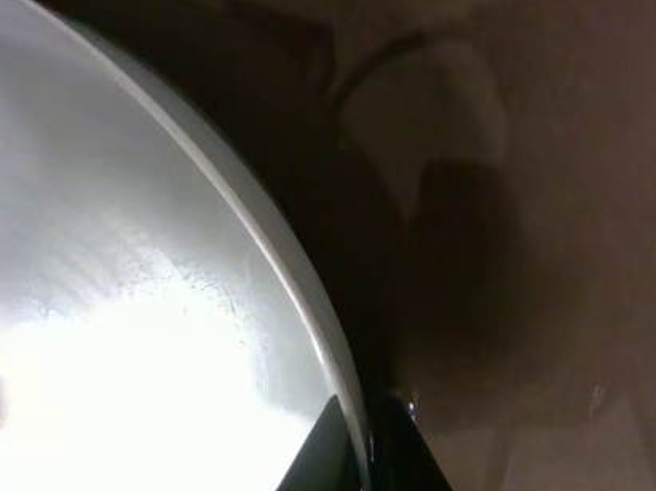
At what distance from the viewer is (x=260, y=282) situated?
0.346ft

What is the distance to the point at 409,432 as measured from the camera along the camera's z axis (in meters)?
0.08

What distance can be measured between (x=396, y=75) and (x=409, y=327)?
0.04 metres

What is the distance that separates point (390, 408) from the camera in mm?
85

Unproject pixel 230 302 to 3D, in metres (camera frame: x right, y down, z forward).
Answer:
(-0.020, 0.012, 0.110)

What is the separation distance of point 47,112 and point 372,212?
72 millimetres

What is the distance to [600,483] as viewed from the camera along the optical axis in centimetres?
9.2

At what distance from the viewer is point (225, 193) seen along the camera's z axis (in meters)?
0.10

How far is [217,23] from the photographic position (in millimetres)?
90

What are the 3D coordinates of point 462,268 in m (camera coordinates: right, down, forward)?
(0.023, 0.004, 0.088)

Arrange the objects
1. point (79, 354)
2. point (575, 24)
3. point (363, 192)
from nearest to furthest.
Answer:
point (575, 24) → point (363, 192) → point (79, 354)

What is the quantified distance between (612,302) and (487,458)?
0.04 metres

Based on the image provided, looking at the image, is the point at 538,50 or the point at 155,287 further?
the point at 155,287

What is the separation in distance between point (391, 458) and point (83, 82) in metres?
0.09

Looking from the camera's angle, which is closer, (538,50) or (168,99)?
(538,50)

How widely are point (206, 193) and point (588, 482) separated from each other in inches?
3.52

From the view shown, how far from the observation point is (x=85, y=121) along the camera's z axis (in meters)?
0.11

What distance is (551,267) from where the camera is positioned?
8.2cm

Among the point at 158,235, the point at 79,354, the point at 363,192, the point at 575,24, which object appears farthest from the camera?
the point at 79,354

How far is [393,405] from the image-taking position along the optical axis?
86 millimetres

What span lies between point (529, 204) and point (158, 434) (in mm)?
105

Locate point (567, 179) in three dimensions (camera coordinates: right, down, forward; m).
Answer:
(0.037, -0.010, 0.076)
